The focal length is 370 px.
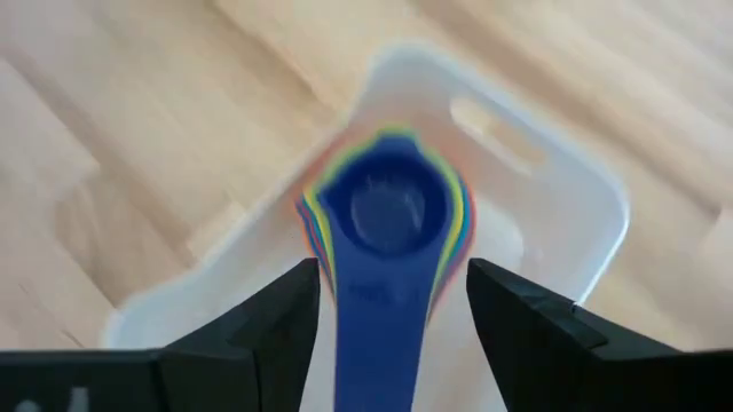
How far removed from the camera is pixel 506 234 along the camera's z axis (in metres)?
0.237

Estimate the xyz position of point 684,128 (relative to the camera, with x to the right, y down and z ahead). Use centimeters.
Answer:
(23.0, -5.8, 26.4)

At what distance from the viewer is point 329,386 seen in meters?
0.203

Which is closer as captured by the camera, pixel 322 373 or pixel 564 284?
pixel 322 373

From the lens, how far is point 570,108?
10.49 inches

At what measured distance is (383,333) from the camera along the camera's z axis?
0.147 m

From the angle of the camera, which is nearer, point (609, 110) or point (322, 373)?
point (322, 373)

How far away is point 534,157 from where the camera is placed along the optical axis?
254 millimetres

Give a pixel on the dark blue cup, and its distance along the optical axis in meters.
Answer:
[389,212], 0.163 meters

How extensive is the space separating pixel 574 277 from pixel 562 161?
0.079m

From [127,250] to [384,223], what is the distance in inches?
6.60

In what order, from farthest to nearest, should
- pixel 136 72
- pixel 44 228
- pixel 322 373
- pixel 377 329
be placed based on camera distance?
pixel 136 72 > pixel 44 228 > pixel 322 373 > pixel 377 329

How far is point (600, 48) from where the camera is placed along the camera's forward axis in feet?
0.927

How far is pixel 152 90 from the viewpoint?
0.259 m

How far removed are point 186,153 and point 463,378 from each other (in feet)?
0.726

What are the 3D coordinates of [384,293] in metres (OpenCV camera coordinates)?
(0.008, 0.034, 0.151)

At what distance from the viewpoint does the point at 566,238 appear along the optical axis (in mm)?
238

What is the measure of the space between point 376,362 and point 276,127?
0.561ft
